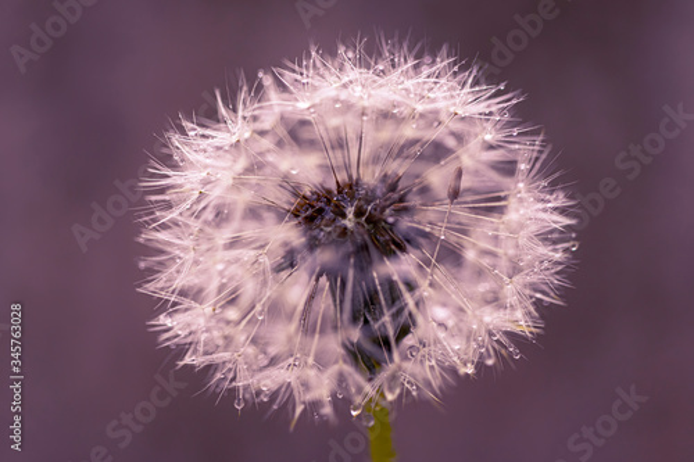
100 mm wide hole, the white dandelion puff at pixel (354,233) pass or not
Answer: Yes
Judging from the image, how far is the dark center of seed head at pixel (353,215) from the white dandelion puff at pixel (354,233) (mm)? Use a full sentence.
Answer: The white dandelion puff at pixel (354,233) lies at a distance from the dark center of seed head at pixel (353,215) of about 2 mm.
